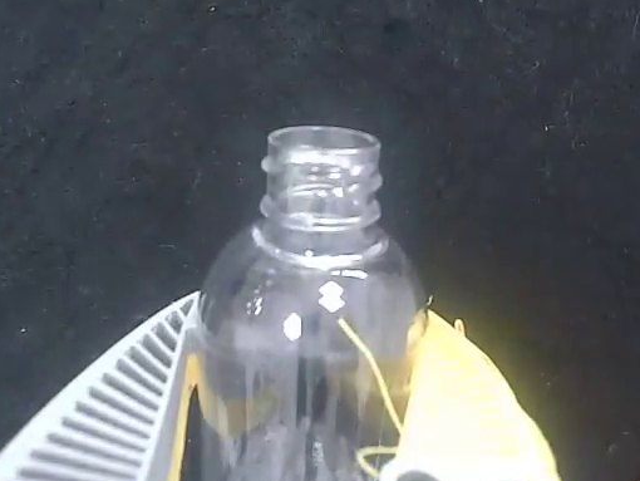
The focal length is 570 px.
| further back: point (x=443, y=443) or point (x=467, y=264) | point (x=467, y=264) |
| point (x=427, y=30) depth (from camera) | 21.2 centimeters |
| point (x=611, y=167) range from camera | 22.6 centimeters |
| range to point (x=259, y=111) | 19.6 centimeters |
| Euclidean point (x=427, y=30)–point (x=467, y=264) | 8.7 centimeters |
| Euclidean point (x=443, y=443)–point (x=611, y=167) | 17.6 centimeters |
| distance camera to point (x=84, y=25) | 18.5 centimeters |
